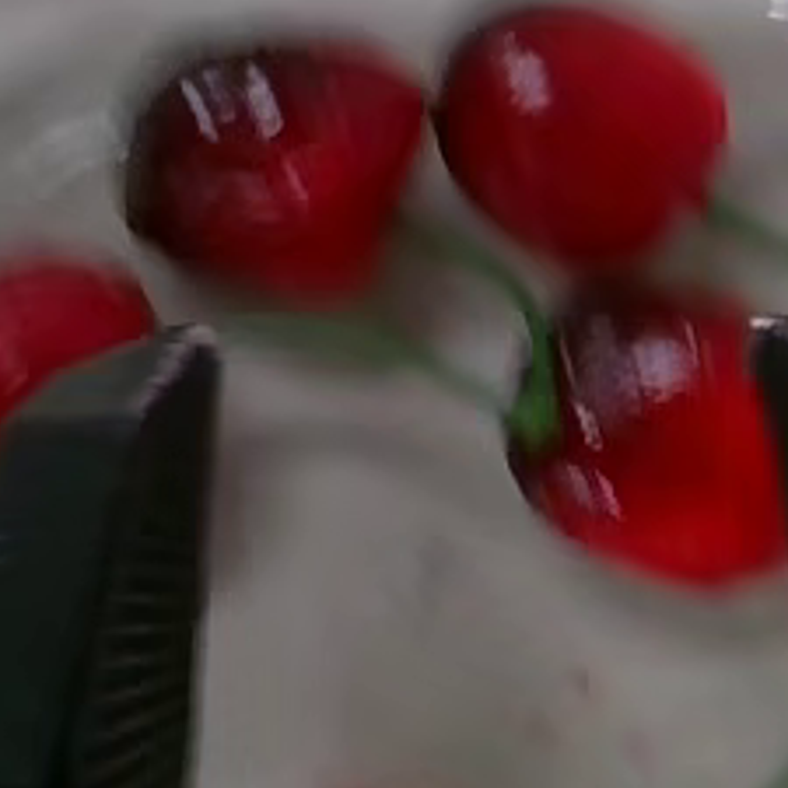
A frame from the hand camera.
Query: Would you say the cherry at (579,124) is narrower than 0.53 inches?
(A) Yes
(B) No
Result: (B) No
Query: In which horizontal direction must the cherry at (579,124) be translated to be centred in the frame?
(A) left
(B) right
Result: (A) left
